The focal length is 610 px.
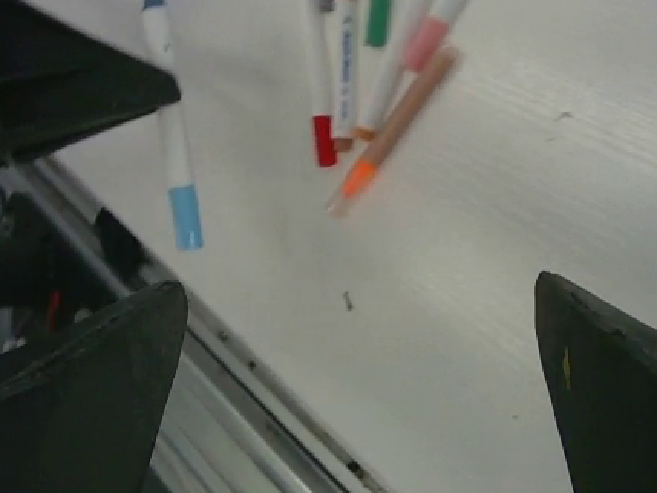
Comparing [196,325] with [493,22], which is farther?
[196,325]

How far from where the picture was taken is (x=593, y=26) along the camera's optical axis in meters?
0.269

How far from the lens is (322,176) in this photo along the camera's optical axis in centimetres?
37.5

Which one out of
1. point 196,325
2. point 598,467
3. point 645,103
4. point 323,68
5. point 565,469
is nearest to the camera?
point 598,467

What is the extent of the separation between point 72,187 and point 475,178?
0.406 metres

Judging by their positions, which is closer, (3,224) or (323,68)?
(323,68)

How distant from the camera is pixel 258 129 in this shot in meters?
0.413

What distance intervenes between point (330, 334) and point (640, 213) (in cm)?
18.9

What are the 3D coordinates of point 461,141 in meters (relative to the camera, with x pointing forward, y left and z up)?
(0.312, -0.070, 0.055)

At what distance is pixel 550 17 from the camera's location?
0.925 ft

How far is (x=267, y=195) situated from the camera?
1.331 ft

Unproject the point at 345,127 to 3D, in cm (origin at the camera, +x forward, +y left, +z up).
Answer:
(35.5, -1.0, 7.0)

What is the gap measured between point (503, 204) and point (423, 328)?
8.0cm

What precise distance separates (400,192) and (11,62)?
195 mm

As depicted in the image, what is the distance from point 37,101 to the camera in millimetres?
259

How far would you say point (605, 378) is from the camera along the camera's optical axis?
0.100m

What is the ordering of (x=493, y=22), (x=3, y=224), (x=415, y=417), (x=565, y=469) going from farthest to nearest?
(x=3, y=224)
(x=415, y=417)
(x=493, y=22)
(x=565, y=469)

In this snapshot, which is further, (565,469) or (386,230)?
(386,230)

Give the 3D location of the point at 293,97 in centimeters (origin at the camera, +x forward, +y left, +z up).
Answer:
(39.2, 2.2, 9.7)

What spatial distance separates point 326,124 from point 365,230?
6.9cm

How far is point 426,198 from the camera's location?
326mm

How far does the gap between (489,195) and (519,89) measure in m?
0.055

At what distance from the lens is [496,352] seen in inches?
11.72
